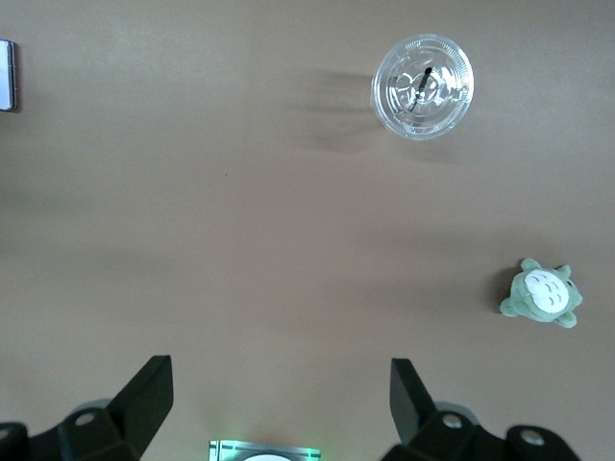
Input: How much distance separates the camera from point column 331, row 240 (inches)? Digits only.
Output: 21.7
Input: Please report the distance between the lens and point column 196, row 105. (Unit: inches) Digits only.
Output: 19.7
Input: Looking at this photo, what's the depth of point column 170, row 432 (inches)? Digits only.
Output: 25.4
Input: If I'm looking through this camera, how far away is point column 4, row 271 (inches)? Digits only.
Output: 22.1
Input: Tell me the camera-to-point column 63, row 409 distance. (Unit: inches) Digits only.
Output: 24.8
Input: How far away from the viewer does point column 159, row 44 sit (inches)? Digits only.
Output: 18.9
